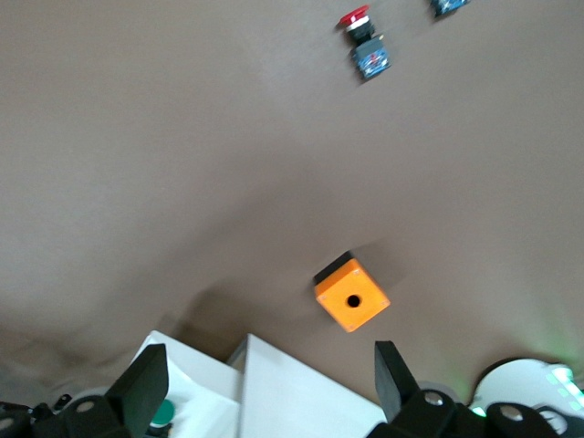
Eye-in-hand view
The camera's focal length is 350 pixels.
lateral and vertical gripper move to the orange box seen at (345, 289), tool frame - Right 0.08 m / down 0.07 m
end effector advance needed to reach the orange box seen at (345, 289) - 0.32 m
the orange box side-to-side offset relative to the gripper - Right 0.08 m
